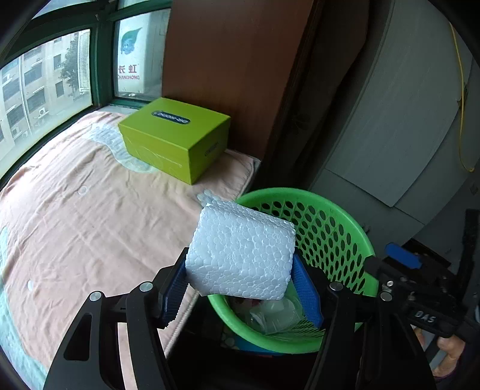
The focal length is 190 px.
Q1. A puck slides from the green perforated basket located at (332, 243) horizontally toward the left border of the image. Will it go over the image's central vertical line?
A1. yes

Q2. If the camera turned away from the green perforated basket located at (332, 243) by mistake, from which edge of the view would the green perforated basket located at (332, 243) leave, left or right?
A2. right

